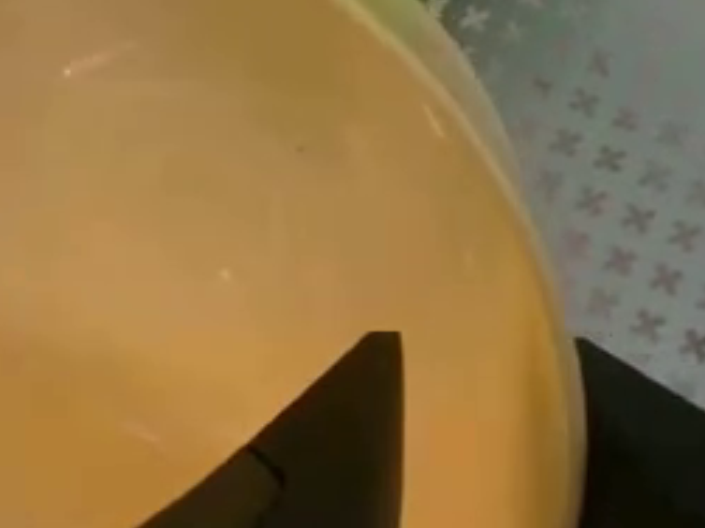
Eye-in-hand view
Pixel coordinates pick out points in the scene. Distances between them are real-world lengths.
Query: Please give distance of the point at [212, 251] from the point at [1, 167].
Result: Approximately 3.7 centimeters.
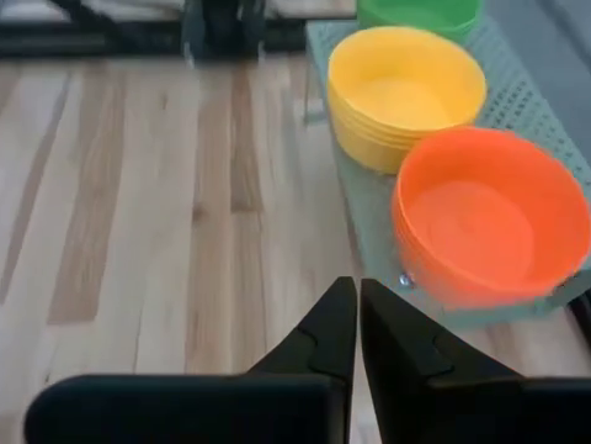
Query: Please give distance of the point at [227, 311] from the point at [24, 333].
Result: Approximately 19.2 centimeters.
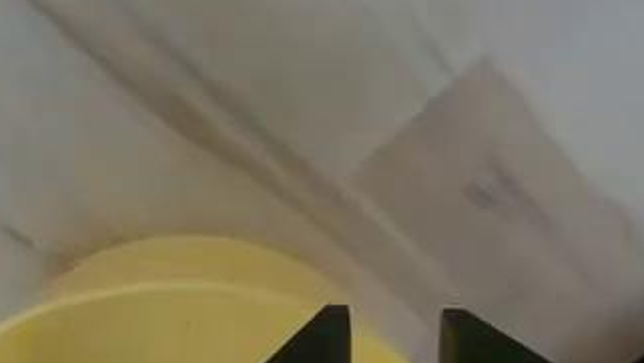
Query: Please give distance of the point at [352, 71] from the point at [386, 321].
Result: Approximately 6.9 centimeters.
